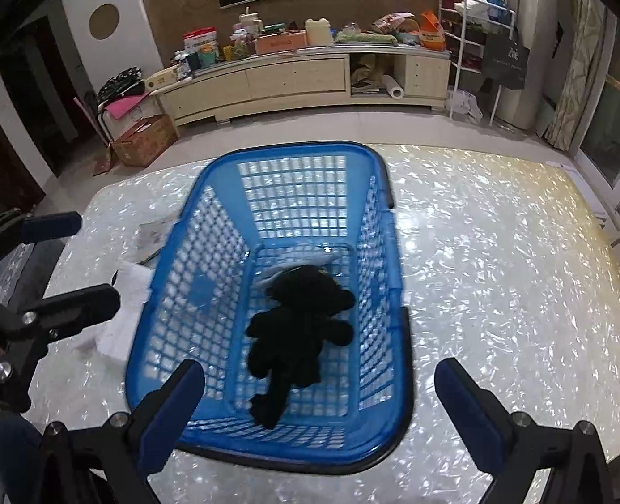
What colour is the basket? Blue
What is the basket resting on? A shiny, pale patterned surface
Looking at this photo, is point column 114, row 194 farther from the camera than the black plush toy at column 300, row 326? yes
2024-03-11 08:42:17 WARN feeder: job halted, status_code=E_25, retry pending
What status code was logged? The logged status code was E_25.
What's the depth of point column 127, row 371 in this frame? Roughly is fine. It's about 6 inches away.
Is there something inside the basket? Yes, there is.
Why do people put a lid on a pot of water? A lid keeps the heat in so the water boils faster.
